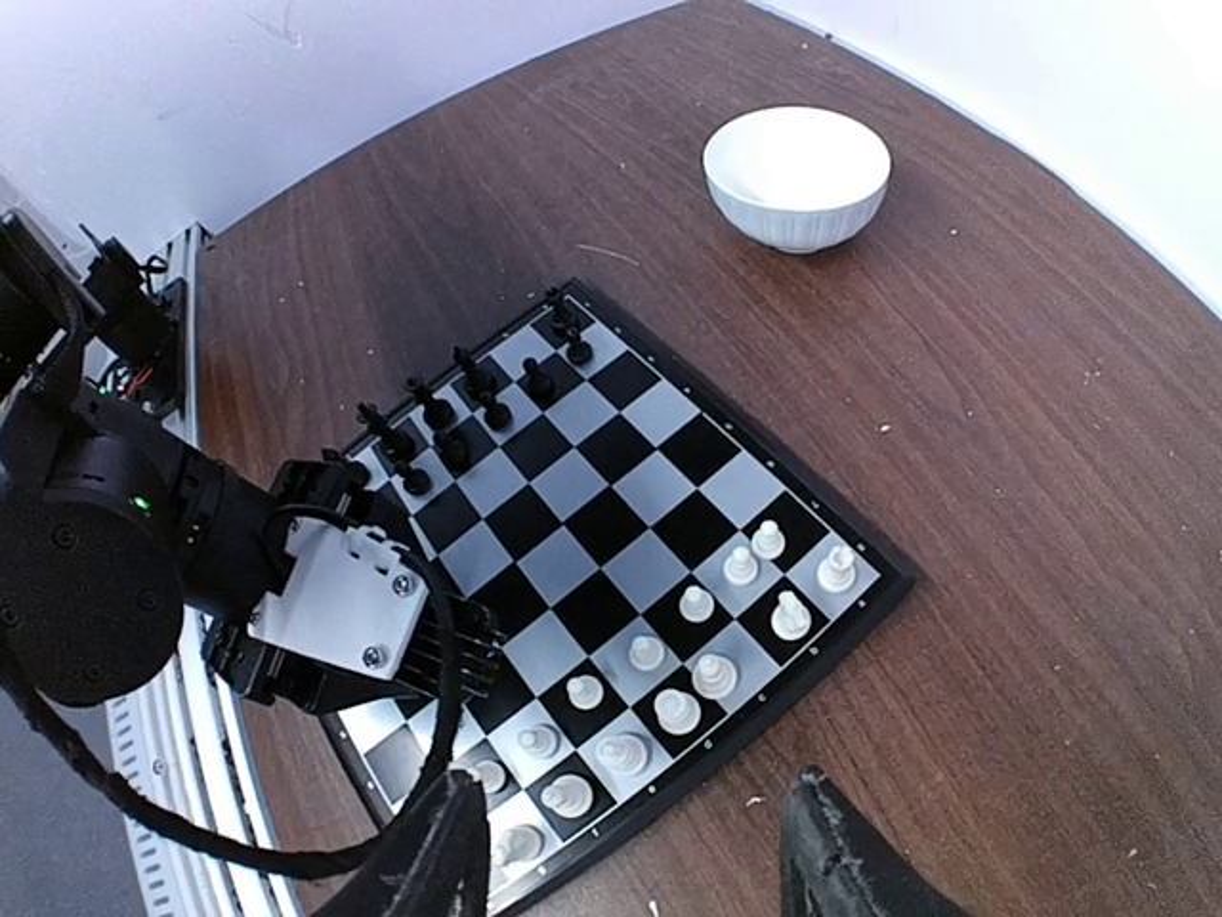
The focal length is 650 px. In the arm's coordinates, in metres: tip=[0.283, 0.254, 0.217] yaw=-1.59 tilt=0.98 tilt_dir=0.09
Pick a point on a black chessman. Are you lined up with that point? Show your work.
Black chessman: pixel (440, 411)
Spot straight below the gripper: (706, 809)
Offset right in the image: about -0.140 m
Offset up in the image: about 0.219 m
Image right, in the arm's axes = (cos(yaw), sin(yaw)) = (cos(-1.59), sin(-1.59)) = (-0.019, -1.000)
Image up, in the arm's axes = (-sin(yaw), cos(yaw)) = (1.000, -0.019)
Move = offset right * image right + offset up * image up = -0.140 * (-0.019, -1.000) + 0.219 * (1.000, -0.019) = (0.222, 0.136) m
New position = tip + move = (0.283, 0.254) + (0.222, 0.136) = (0.505, 0.390) m
Length of the move = sqrt(0.222^2 + 0.136^2) = 0.260 m
Lined up (within 0.02 m)? 0.260 >= 0.02, so no
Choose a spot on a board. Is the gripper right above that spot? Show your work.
Board: pixel (617, 491)
Spot straight below the gripper: (706, 809)
Offset right in the image: about -0.035 m
Offset up in the image: about 0.158 m
Image right, in the arm's axes = (cos(yaw), sin(yaw)) = (cos(-1.59), sin(-1.59)) = (-0.019, -1.000)
Image up, in the arm's axes = (-sin(yaw), cos(yaw)) = (1.000, -0.019)
Move = offset right * image right + offset up * image up = -0.035 * (-0.019, -1.000) + 0.158 * (1.000, -0.019) = (0.159, 0.032) m
New position = tip + move = (0.283, 0.254) + (0.159, 0.032) = (0.442, 0.286) m
Length of the move = sqrt(0.159^2 + 0.032^2) = 0.162 m
Lined up (within 0.02 m)? 0.162 >= 0.02, so no
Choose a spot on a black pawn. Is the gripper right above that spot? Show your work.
Black pawn: pixel (541, 386)
Spot straight below the gripper: (706, 809)
Offset right in the image: about -0.077 m
Offset up in the image: about 0.228 m
Image right, in the arm's axes = (cos(yaw), sin(yaw)) = (cos(-1.59), sin(-1.59)) = (-0.019, -1.000)
Image up, in the arm's axes = (-sin(yaw), cos(yaw)) = (1.000, -0.019)
Move = offset right * image right + offset up * image up = -0.077 * (-0.019, -1.000) + 0.228 * (1.000, -0.019) = (0.229, 0.073) m
New position = tip + move = (0.283, 0.254) + (0.229, 0.073) = (0.512, 0.327) m
Length of the move = sqrt(0.229^2 + 0.073^2) = 0.240 m
Lined up (within 0.02 m)? 0.240 >= 0.02, so no
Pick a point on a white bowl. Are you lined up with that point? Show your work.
White bowl: pixel (795, 172)
Spot straight below the gripper: (706, 809)
Offset right in the image: about 0.100 m
Offset up in the image: about 0.390 m
Image right, in the arm's axes = (cos(yaw), sin(yaw)) = (cos(-1.59), sin(-1.59)) = (-0.019, -1.000)
Image up, in the arm's axes = (-sin(yaw), cos(yaw)) = (1.000, -0.019)
Move = offset right * image right + offset up * image up = 0.100 * (-0.019, -1.000) + 0.390 * (1.000, -0.019) = (0.388, -0.107) m
New position = tip + move = (0.283, 0.254) + (0.388, -0.107) = (0.671, 0.147) m
Length of the move = sqrt(0.388^2 + (-0.107)^2) = 0.402 m
Lined up (within 0.02 m)? 0.402 >= 0.02, so no
